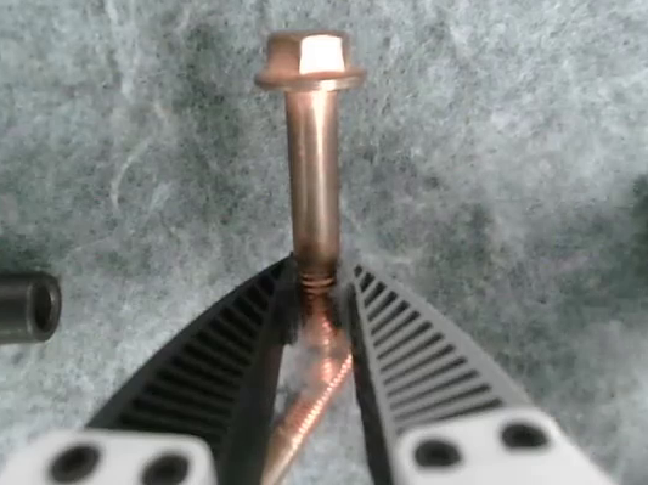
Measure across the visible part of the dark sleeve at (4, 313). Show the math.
Physical size ≈ 1.7 cm
Opposite edges: (3, 274), (5, 343)
Size in pixels = sqrt((5 - 3)^2 + (343 - 274)^2) = 69 px
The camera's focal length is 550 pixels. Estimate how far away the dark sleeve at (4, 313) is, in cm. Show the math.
Distance from the camera = focal length * physical size / size in pixels = 550 * 1.7 / 69 = 13.6 cm
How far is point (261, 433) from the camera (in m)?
0.097
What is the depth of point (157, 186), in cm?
14.6
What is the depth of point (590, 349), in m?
0.156
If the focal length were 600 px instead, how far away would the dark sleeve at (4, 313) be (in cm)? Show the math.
Distance from the camera = focal length * physical size / size in pixels = 600 * 1.7 / 69 = 14.8 cm
